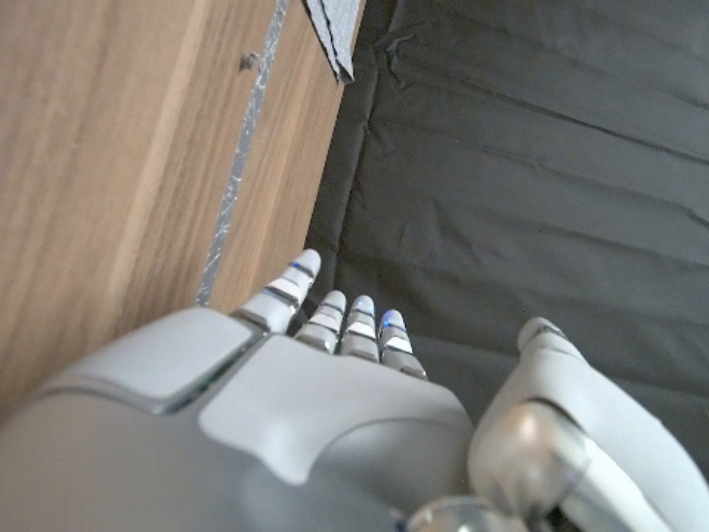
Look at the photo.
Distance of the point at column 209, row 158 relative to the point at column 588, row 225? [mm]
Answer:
~545 millimetres
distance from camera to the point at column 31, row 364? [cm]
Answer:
It's 13.2 centimetres away.
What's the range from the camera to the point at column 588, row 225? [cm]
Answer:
Around 49.1 centimetres.
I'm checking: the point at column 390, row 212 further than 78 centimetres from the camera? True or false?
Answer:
false
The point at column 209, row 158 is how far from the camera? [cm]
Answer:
Maybe 21.0 centimetres.
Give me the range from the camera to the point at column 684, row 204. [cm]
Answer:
48.6 centimetres, roughly.
